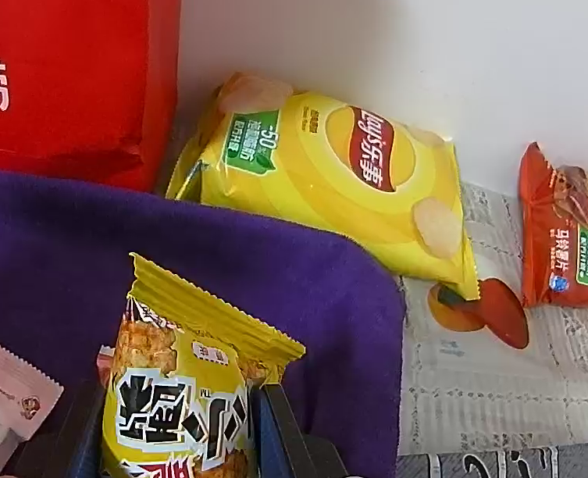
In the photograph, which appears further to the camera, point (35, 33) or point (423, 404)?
point (423, 404)

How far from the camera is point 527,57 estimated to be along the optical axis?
0.949ft

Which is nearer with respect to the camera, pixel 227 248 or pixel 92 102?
pixel 92 102

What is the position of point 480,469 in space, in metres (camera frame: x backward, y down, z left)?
(-0.208, 0.109, -0.099)

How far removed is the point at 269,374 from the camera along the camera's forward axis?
11.0cm

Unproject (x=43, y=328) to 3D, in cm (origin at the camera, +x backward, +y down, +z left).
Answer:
(-19.7, 4.1, 11.4)

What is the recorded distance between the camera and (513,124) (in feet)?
1.10

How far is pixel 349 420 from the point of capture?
0.19 m

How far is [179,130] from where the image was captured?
0.971 ft

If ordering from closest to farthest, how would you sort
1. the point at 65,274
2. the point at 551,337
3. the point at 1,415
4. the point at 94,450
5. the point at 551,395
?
the point at 94,450 → the point at 1,415 → the point at 65,274 → the point at 551,395 → the point at 551,337

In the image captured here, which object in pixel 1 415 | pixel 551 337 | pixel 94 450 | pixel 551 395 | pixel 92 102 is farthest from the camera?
pixel 551 337

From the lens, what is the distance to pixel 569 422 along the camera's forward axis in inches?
9.82

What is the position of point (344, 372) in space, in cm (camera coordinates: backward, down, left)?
(-20.5, 5.7, -2.4)

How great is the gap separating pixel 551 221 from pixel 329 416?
226 millimetres

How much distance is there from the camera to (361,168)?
27.1 cm

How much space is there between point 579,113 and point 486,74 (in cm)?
9.4

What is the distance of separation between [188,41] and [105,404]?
25.0 centimetres

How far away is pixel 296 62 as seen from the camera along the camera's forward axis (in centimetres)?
29.7

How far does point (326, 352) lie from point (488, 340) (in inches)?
4.86

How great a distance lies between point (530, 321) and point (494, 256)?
53 mm

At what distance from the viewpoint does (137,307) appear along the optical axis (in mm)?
95

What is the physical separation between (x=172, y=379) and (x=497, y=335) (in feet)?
0.81

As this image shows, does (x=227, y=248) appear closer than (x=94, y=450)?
No
